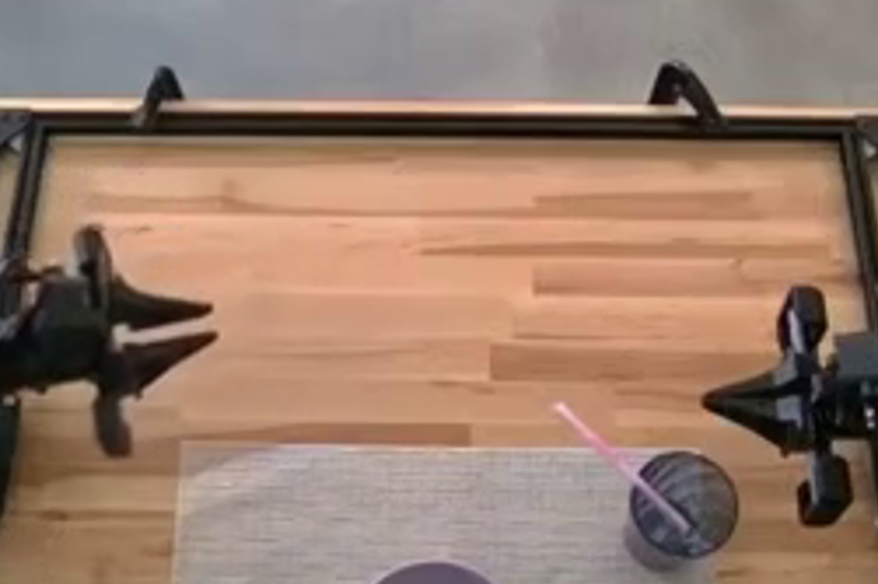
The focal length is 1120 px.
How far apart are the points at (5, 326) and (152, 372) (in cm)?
11.6
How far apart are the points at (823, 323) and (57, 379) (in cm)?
60.3
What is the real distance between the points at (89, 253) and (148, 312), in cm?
6.5
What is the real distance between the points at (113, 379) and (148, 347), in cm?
3.6
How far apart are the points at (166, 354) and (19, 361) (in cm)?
10.8
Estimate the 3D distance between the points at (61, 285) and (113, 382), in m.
0.087
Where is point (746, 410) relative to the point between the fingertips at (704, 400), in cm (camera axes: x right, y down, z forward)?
2.9, 0.7, -1.5
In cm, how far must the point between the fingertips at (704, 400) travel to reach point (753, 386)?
3.9
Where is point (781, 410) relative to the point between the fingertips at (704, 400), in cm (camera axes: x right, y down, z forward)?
5.3, 0.6, -2.5
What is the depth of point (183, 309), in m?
0.885
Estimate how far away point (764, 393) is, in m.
0.888
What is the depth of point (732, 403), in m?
0.878
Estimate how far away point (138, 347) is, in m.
0.854
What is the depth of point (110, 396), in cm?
82.9
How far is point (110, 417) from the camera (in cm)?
82.3
